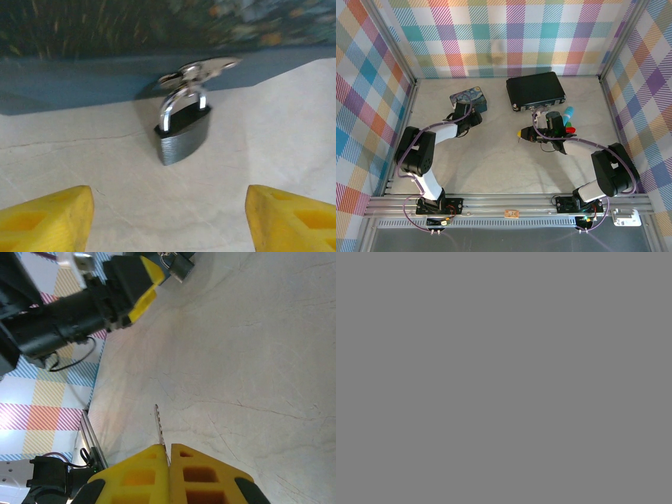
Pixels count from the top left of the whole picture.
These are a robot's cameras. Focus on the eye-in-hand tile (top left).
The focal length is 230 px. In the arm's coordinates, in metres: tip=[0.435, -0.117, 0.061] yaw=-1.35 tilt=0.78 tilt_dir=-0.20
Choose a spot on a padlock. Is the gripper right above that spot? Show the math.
Padlock: pixel (181, 133)
Going straight down, the gripper lands at: (142, 190)
Gap right in the image ≈ 0.010 m
Gap up in the image ≈ 0.027 m
Image right, in the arm's axes = (cos(yaw), sin(yaw)) = (cos(-1.35), sin(-1.35)) = (0.219, -0.976)
Image up, in the arm's axes = (-sin(yaw), cos(yaw)) = (0.976, 0.219)
Move = gap right × image right + gap up × image up = 0.010 × (0.219, -0.976) + 0.027 × (0.976, 0.219) = (0.029, -0.004) m
New position = tip + move = (0.435, -0.117) + (0.029, -0.004) = (0.464, -0.121) m
Length of the move = √(0.029² + (-0.004)²) = 0.029 m
Lined up (within 0.02 m)? 0.029 ≥ 0.02, so no
